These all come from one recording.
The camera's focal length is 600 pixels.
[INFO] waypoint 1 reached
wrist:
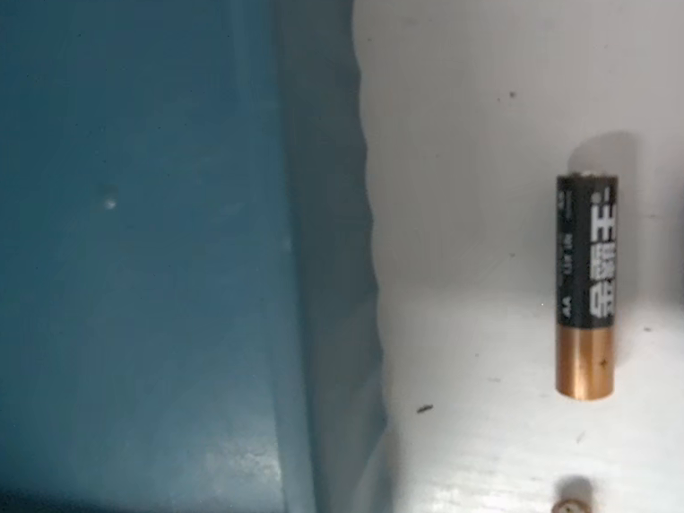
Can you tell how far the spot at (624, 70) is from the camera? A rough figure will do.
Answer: Around 5 in.
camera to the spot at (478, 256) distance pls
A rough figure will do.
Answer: Looks like 6 in.
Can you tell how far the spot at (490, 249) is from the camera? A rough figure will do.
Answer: Its depth is about 6 in.
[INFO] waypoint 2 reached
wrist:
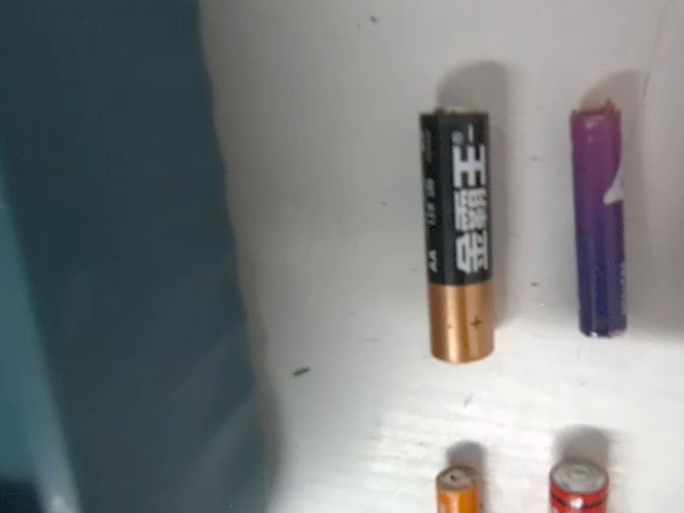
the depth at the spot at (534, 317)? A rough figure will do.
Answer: Estimated at 5 in.
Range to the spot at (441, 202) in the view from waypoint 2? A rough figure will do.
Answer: Somewhere near 5 in.
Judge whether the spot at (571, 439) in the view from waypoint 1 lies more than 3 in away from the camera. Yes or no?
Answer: Yes.
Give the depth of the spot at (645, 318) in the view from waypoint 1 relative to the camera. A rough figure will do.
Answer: Somewhere near 5 in.
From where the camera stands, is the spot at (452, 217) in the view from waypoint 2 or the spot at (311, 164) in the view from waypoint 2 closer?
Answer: The closer one is the spot at (452, 217) in the view from waypoint 2.
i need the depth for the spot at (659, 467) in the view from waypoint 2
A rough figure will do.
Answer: The spot at (659, 467) in the view from waypoint 2 sits about 5 in away.
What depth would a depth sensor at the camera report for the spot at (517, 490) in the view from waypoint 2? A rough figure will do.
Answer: It's roughly 5 in from the lens.
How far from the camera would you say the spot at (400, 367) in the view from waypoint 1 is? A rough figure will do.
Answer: Approximately 6 in.
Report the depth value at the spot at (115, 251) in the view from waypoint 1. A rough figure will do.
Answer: Around 7 in.
